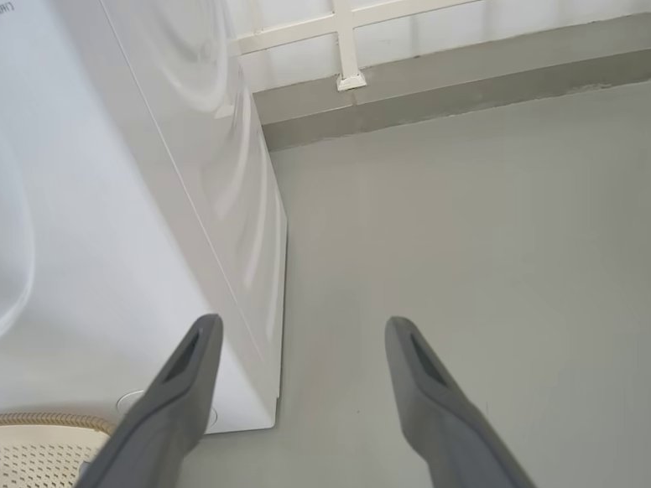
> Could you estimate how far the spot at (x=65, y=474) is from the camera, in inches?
roughly 17.0 inches
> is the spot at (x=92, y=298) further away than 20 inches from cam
no
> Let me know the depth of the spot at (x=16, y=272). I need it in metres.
roughly 0.301 metres
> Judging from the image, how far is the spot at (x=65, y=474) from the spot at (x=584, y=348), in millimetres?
roughly 599 millimetres
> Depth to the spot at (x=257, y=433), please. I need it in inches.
roughly 18.4 inches
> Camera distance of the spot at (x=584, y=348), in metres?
roughly 0.486 metres
